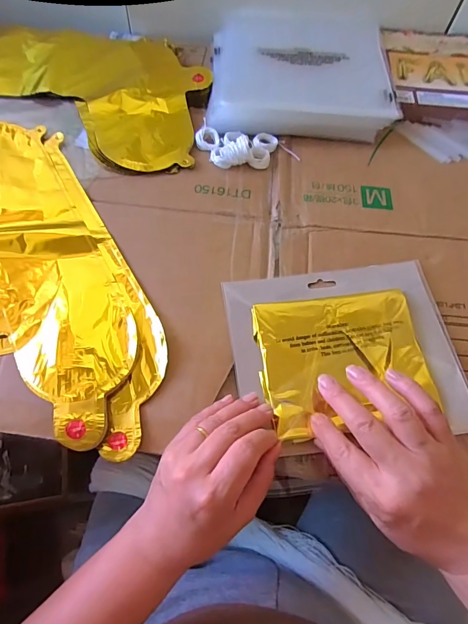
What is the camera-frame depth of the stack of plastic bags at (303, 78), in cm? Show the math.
Edges: (209, 100), (401, 112)
Real span parallel to the image plane: about 25.8 cm
Span in pixels = sqrt((401 - 209)^2 + (112 - 100)^2) = 192 px
Focal length: about 380 px
Distance from the camera = focal length * real span / span in pixels = 380 * 25.8 / 192 = 51.1 cm
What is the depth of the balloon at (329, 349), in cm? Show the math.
Edges: (260, 381), (418, 341)
Real span parallel to the image plane: about 14.4 cm
Span in pixels = sqrt((418 - 260)^2 + (381 - 341)^2) = 163 px
Distance from the camera = focal length * real span / span in pixels = 380 * 14.4 / 163 = 33.6 cm
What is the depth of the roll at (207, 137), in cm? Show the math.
Edges: (203, 123), (203, 151)
Real span parallel to the image plane: about 3.3 cm
Span in pixels = 151 - 123 = 28 px
Distance from the camera = focal length * real span / span in pixels = 380 * 3.3 / 28 = 44.8 cm
